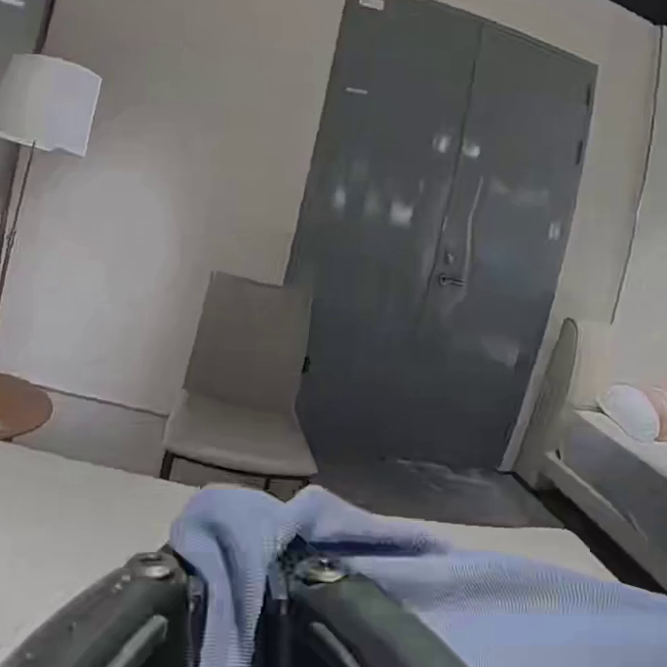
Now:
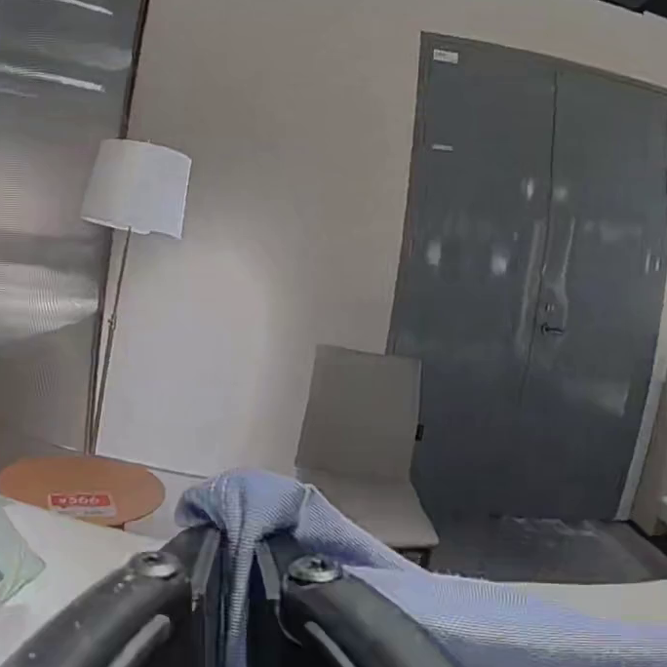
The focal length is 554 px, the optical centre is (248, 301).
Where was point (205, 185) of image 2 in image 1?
[114, 106]
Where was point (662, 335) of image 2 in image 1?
[558, 298]
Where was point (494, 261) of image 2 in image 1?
[399, 209]
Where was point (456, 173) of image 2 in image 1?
[368, 117]
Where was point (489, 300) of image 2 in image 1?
[389, 246]
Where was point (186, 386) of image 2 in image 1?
[83, 308]
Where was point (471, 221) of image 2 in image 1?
[379, 168]
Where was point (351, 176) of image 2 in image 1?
[263, 110]
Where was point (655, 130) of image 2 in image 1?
[574, 101]
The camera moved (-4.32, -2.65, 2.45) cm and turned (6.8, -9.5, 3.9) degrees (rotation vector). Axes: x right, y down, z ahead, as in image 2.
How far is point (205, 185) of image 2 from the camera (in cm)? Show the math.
Same point in image 1: (114, 106)
Lens distortion: too large to triangulate
Estimated depth ≈ 255.1 cm
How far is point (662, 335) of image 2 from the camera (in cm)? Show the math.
Same point in image 1: (558, 298)
Lens distortion: too large to triangulate
Estimated depth ≈ 232.0 cm
